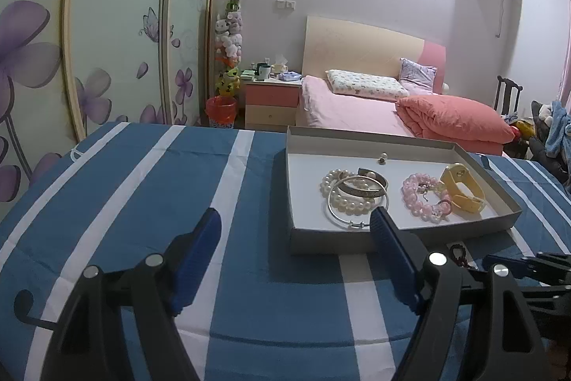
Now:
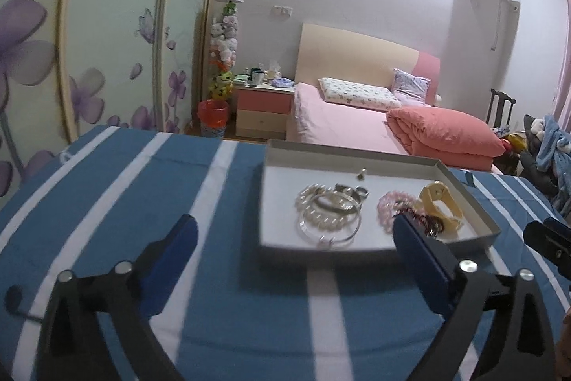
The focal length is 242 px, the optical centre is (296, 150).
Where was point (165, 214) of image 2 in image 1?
[185, 205]
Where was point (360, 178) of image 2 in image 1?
[381, 162]
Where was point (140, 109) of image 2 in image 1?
[148, 108]
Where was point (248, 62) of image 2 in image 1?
[254, 57]
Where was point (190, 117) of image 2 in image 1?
[198, 115]
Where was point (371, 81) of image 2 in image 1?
[378, 71]
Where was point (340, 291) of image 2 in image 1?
[374, 275]
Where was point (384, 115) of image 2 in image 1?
[393, 104]
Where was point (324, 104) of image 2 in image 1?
[333, 95]
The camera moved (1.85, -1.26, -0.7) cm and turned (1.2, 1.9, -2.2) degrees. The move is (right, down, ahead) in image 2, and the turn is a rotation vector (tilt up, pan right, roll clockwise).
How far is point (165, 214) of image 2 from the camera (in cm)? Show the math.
Match in image 1: (185, 205)
Lens distortion: too large to triangulate
Estimated depth ≈ 24.1 cm
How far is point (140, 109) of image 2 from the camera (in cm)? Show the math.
Match in image 1: (148, 108)
Lens distortion: too large to triangulate
Estimated depth ≈ 115.2 cm
